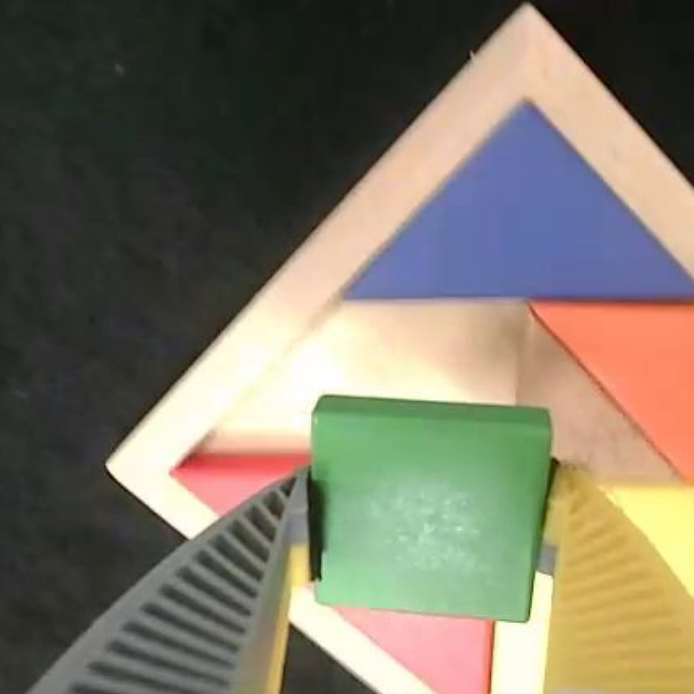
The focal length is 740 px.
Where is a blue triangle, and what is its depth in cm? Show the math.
Position in the image: (522, 224)
Edge pixels: (524, 296), (525, 103)
Size in pixels = √((525 - 524)² + (296 - 103)²) = 193 px
Physical size ≈ 3.4 cm
Depth = focal length × physical size / size in pixels = 740 × 3.4 / 193 = 13.0 cm
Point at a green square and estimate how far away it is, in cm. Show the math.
Position in the image: (430, 488)
Edge pixels: (320, 502), (542, 515)
Size in pixels = √((542 - 320)² + (515 - 502)²) = 222 px
Physical size ≈ 3.6 cm
Depth = focal length × physical size / size in pixels = 740 × 3.6 / 222 = 12.0 cm
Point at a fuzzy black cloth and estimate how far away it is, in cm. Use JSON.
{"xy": [106, 167], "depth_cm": 13.7}
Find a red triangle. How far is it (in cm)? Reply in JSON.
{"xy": [448, 651], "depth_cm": 16.7}
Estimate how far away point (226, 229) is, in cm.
14.0
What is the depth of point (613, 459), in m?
0.152
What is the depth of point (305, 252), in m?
0.137
